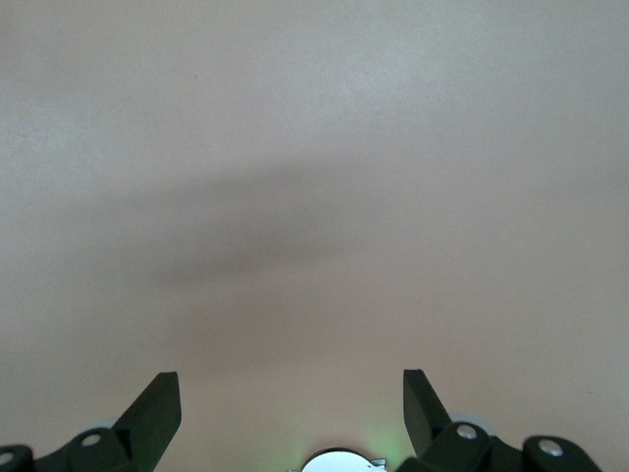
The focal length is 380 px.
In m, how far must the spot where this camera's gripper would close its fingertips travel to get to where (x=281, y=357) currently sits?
0.504

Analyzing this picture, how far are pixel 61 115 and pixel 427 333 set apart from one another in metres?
0.641

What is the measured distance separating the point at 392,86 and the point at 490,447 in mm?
493

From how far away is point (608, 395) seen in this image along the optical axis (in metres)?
0.665

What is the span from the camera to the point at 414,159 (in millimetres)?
543

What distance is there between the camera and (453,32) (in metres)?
0.493

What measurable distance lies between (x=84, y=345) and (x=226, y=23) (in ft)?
1.831

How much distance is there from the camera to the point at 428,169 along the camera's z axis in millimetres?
547

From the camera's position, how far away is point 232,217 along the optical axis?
572mm

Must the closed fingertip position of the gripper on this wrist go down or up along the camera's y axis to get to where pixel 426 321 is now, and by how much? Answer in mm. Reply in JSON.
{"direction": "down", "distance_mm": 77}

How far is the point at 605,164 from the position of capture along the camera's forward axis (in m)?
0.543

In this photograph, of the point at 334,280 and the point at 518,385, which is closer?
the point at 334,280

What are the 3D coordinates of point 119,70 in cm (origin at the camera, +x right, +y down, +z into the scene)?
(-26.7, -22.6, 50.9)

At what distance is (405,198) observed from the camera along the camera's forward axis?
22.07 inches

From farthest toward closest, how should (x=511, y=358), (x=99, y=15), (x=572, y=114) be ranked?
1. (x=511, y=358)
2. (x=572, y=114)
3. (x=99, y=15)

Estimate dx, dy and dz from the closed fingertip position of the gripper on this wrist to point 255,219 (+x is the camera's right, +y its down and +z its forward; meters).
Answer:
(-0.082, -0.086, 0.409)

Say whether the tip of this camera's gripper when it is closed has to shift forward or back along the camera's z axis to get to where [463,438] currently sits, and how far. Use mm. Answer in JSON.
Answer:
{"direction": "back", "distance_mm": 63}

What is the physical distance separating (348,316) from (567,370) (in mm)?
396

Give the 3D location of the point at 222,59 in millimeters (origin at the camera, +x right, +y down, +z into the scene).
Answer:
(-126, -238, 505)

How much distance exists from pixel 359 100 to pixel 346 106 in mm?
19

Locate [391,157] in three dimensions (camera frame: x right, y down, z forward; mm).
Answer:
(107, -114, 543)

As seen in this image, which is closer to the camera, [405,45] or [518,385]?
[405,45]

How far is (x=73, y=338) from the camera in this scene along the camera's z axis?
0.634 meters

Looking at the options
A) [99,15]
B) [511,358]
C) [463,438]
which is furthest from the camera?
[511,358]

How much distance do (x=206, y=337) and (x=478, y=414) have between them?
19.68 inches

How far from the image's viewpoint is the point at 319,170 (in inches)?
21.61

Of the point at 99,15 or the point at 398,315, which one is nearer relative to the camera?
the point at 99,15
